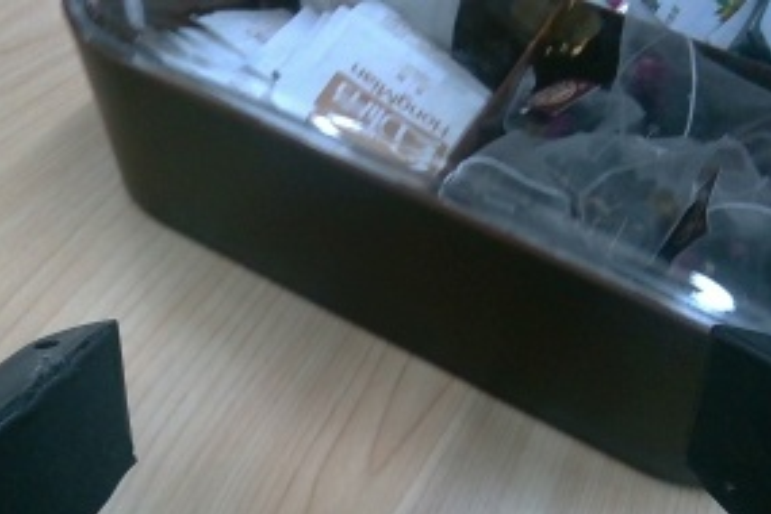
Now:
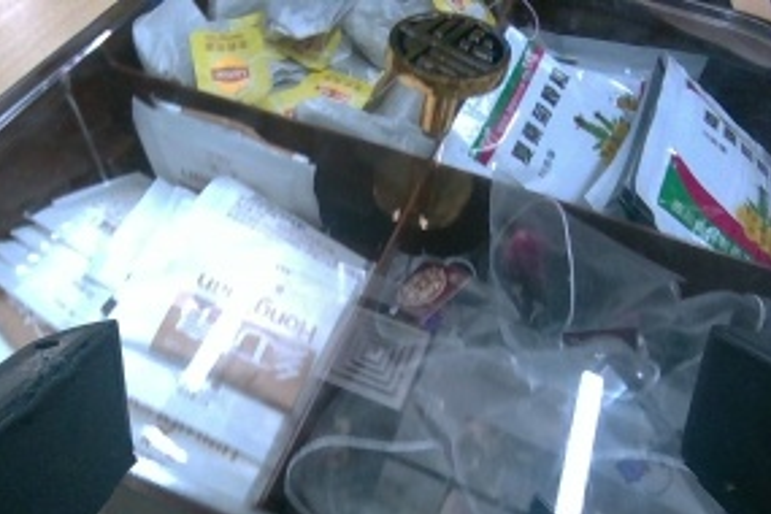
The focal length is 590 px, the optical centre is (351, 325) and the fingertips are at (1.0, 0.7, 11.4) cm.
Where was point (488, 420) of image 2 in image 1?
[611, 183]
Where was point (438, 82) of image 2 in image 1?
out of view
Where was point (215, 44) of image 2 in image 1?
out of view
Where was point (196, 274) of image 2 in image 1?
[350, 63]
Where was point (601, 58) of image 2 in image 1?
out of view
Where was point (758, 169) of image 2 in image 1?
out of view
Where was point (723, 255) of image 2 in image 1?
out of view
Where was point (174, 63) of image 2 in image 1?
out of view
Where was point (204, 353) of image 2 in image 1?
[354, 124]
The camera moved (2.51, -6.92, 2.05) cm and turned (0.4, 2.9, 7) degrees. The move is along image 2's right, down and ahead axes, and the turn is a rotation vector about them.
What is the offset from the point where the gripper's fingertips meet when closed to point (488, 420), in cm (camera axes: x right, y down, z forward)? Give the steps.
Match in image 1: (611, 183)
Lens distortion: small
Without the rotation = (611, 183) rotated by (-0.4, -2.9, -7) degrees = (557, 162)
Parallax in y = 162 − 420 = -258 px
Pixels from centre = 162 − 325 = -163 px
Depth = (focal length × move down − pixels from centre × move ahead) / parallax = (590 × (-6.92) − (-163) × 2.05) / (-258) = (-4082.8 − (-334.15)) / (-258) = -3748.65 / (-258) = 14.5 cm
Right of the camera = (x − centre x) × depth / focal length = (488 − 351) × 14.5 / 590 = 3.4 cm
Down from the camera = (y − centre y) × depth / focal length = (420 − 325) × 14.5 / 590 = 2.3 cm
From the fingertips = (right, down, depth) − fingertips = (3.4, 2.3, 14.5) − (1.0, 0.7, 11.4) = (2.4, 1.6, 3.1) cm
If I closed now, would that point be between the fingertips? no
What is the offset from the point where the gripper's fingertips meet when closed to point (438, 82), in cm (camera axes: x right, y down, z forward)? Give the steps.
Match in image 1: out of view, so can't triangulate
Depth ≈ 14.6 cm
Right of the camera = (x − centre x) × depth / focal length = (438 − 351) × 14.6 / 590 = 2.2 cm
Down from the camera = (y − centre y) × depth / focal length = (82 − 325) × 14.6 / 590 = -6.0 cm
From the fingertips = (right, down, depth) − fingertips = (2.2, -6.0, 14.6) − (1.0, 0.7, 11.4) = (1.2, -6.7, 3.2) cm
If I closed now, would that point be between the fingertips? no
